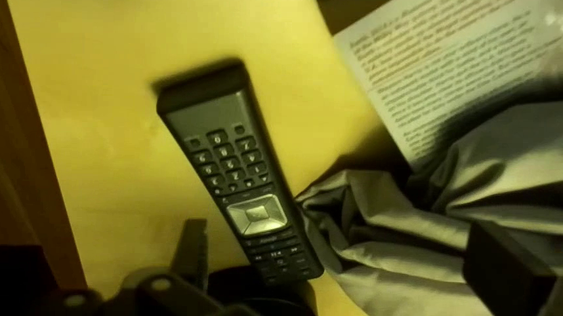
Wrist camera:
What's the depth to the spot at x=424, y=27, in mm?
219 millimetres from the camera.
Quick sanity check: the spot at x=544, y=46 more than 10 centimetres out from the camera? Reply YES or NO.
YES
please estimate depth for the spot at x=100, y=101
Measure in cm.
The camera is 26.1 centimetres from the spot at x=100, y=101.
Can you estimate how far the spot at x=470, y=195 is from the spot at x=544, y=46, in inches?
I'd say 3.0 inches.
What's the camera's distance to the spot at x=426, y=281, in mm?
The camera is 278 millimetres from the spot at x=426, y=281.
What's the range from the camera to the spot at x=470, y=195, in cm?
I'd say 24.8 centimetres.
